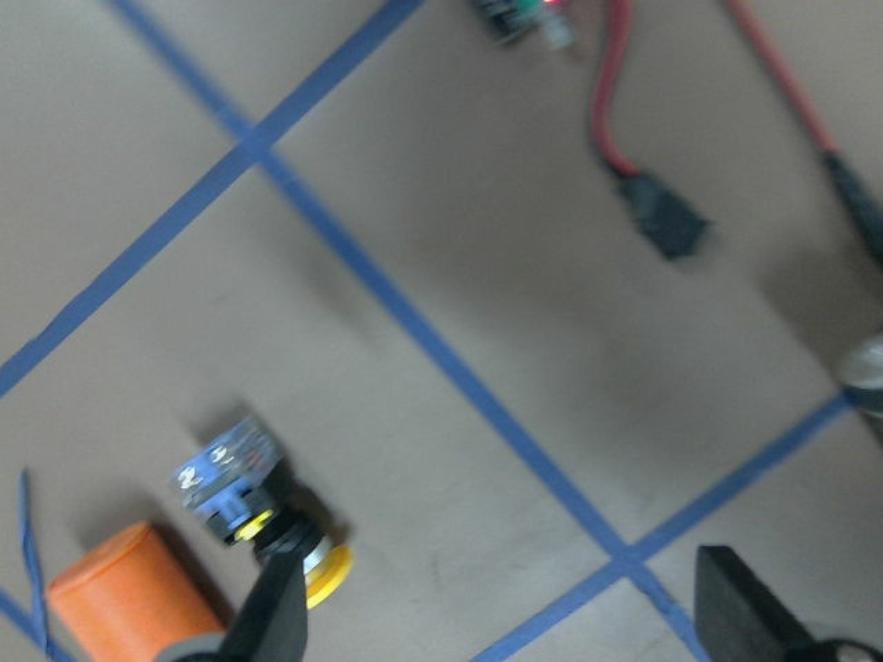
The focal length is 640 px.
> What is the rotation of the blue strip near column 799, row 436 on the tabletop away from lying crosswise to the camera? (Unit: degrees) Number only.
41
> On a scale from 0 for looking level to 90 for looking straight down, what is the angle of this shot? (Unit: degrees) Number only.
80
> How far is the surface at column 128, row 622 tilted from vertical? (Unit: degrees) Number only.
71
